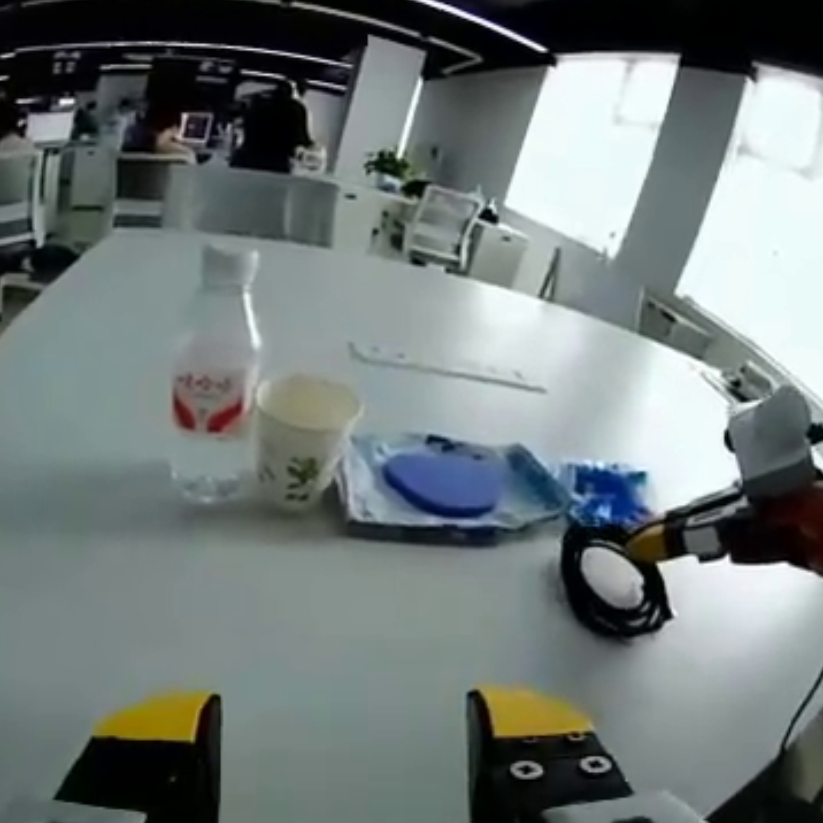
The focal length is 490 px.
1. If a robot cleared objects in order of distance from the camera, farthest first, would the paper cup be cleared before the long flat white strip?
no
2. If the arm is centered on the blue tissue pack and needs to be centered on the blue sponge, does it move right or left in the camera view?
left
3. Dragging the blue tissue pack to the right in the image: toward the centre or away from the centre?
away from the centre
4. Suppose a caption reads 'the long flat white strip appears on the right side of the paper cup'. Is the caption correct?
yes
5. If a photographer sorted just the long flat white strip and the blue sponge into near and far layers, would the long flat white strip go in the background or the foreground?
the background
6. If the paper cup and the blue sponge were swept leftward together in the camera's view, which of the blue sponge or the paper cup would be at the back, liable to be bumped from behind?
the blue sponge
